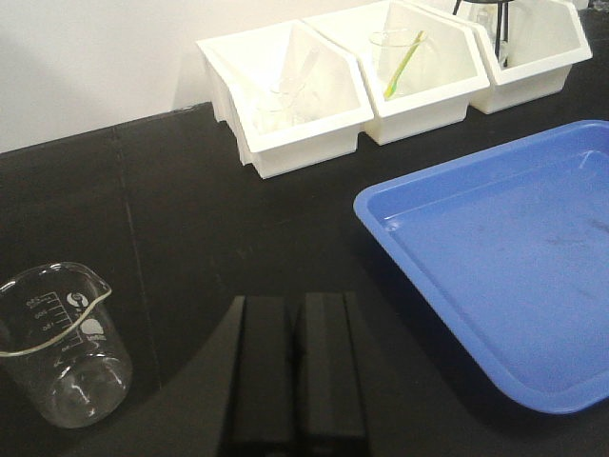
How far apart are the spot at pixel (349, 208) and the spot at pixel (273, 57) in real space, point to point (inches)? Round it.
12
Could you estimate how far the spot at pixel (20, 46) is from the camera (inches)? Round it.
25
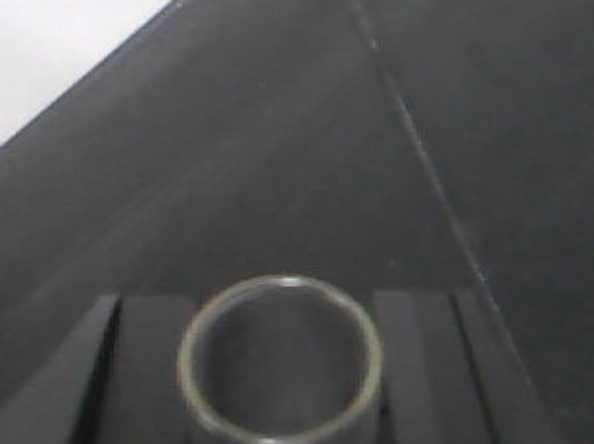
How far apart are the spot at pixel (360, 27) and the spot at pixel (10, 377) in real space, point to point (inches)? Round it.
10
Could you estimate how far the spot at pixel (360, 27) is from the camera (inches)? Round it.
18
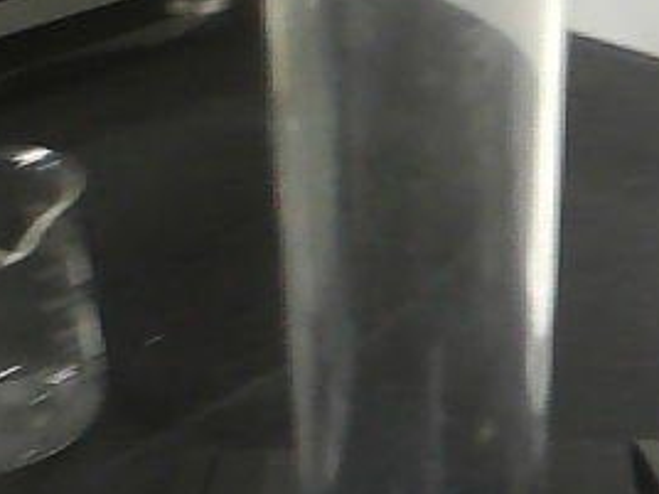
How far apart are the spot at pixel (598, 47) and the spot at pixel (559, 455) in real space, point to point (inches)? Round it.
29
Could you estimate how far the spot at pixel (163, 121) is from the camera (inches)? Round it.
31
